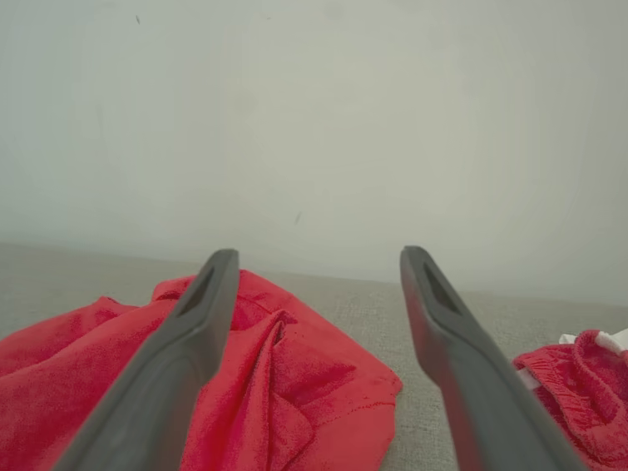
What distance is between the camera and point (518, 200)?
467mm

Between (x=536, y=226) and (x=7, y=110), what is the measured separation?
2.410 ft

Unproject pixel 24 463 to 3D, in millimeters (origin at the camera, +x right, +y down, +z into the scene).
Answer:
(-135, 106, 187)

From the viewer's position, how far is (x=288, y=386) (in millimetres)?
236

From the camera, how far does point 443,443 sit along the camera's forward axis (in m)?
0.235

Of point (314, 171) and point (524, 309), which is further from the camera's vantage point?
point (314, 171)

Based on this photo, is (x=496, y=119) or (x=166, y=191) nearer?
(x=496, y=119)

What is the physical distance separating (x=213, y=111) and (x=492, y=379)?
0.509 metres

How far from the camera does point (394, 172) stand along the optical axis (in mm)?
492

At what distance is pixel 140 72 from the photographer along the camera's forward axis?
1.719 feet

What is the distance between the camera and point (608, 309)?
0.381 meters

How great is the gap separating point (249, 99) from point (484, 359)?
481 millimetres

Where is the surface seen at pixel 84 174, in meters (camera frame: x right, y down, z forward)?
(-0.331, -0.089, 0.603)

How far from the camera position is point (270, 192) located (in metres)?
0.544

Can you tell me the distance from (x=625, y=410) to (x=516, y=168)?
0.993 ft

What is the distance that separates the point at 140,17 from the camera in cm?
49.8

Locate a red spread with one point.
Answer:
(76, 402)
